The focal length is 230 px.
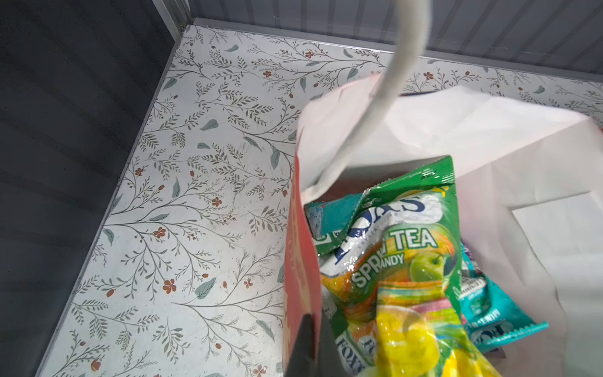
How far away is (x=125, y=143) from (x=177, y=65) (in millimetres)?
165

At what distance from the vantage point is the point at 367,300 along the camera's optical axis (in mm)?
161

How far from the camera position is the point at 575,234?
15.5 cm

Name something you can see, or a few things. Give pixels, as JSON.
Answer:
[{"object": "white cord handle", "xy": [405, 58]}]

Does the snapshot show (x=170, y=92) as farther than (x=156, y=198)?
Yes

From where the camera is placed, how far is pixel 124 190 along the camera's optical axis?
38.2 cm

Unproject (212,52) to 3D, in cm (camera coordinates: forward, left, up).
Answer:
(47.2, 17.3, 24.8)

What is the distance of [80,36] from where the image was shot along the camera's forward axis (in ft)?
1.17

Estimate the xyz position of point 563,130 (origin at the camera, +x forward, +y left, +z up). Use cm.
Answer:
(14.2, -17.0, 3.5)

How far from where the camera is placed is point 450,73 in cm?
44.7

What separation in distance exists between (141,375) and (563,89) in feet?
2.71

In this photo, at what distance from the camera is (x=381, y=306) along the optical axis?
0.461 ft

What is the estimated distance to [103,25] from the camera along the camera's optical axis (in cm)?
38.5

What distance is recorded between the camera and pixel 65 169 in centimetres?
35.2

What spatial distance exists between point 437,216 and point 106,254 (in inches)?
16.88

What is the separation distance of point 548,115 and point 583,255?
0.10m

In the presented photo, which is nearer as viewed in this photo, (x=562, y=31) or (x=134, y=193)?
(x=134, y=193)

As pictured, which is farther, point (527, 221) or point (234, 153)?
point (234, 153)
